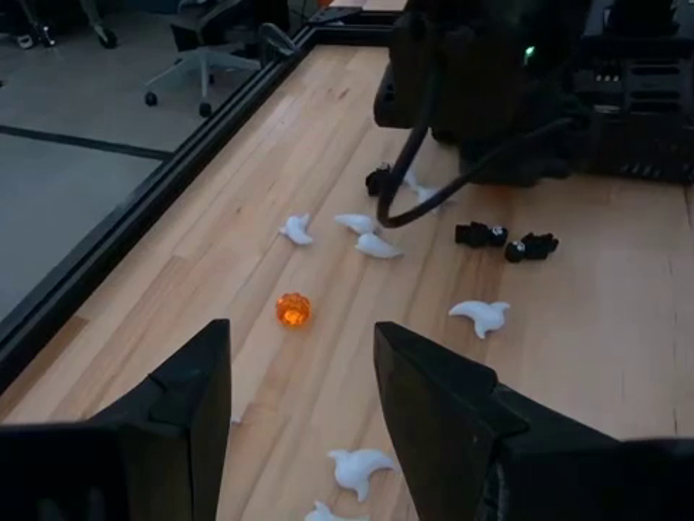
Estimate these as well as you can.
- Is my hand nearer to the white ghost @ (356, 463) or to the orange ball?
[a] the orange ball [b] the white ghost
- b
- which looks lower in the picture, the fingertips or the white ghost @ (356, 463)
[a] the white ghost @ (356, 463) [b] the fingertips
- a
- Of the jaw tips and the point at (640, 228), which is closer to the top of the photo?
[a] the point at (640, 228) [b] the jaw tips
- a
